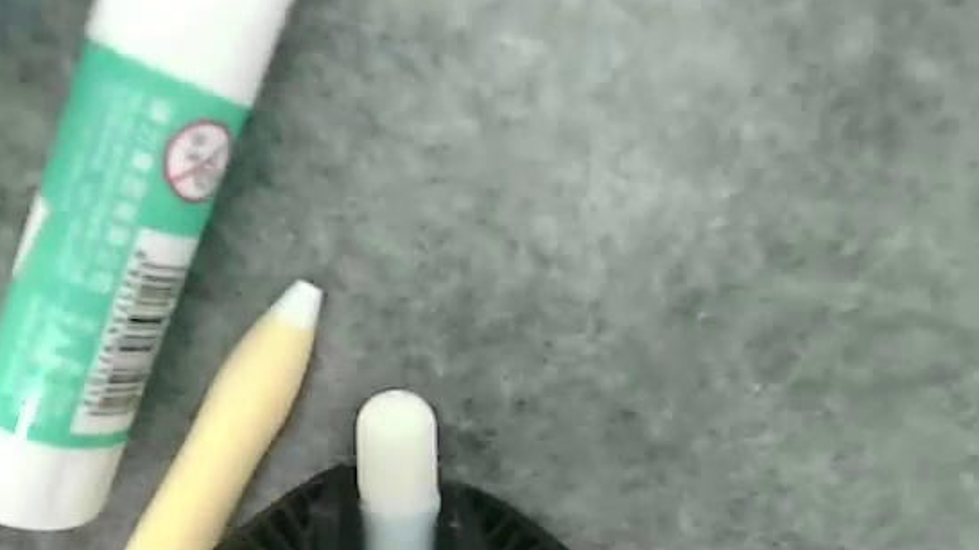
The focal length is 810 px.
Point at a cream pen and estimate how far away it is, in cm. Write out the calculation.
Pixel: (212, 479)
Endpoints: (160, 486), (226, 522)
Span in pixels = √((226 − 160)² + (522 − 486)²) = 75 px
Actual span ≈ 1.0 cm
Distance = focal length × actual span / span in pixels = 810 × 1.0 / 75 = 10.8 cm
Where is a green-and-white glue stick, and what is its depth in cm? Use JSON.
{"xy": [140, 244], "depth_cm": 9.5}
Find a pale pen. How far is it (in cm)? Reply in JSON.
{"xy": [398, 459], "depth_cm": 10.8}
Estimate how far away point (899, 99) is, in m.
0.10
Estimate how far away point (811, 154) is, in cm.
10.6
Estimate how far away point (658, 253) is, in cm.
10.9
